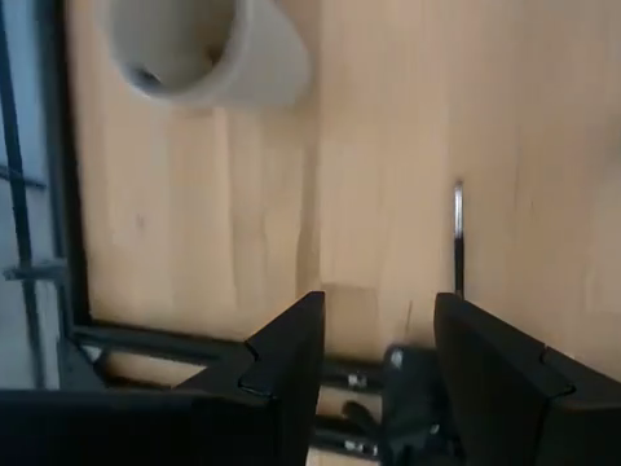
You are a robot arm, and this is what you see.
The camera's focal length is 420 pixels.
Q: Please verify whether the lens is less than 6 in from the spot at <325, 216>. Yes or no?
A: no
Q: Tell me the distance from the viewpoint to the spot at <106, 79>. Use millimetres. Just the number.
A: 380
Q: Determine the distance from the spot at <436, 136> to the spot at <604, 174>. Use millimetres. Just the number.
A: 109
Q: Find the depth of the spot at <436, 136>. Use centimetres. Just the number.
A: 28.7
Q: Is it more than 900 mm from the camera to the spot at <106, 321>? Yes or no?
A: no
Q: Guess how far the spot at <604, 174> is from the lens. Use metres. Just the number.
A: 0.253
